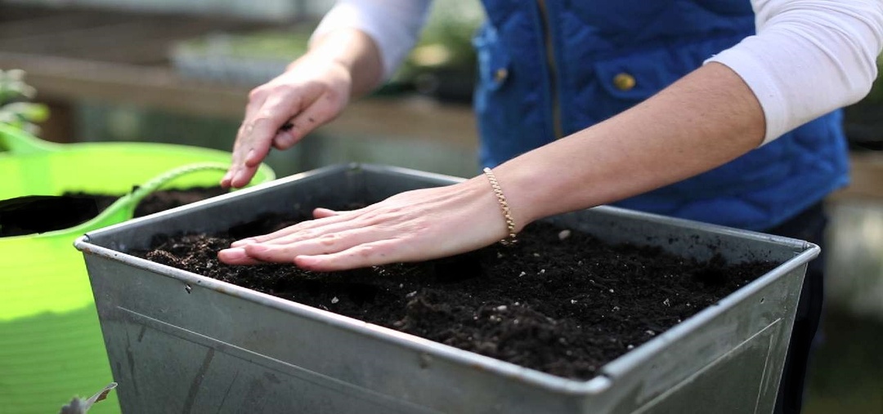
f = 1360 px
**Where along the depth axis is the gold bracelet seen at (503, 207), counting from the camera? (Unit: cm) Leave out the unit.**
88.2

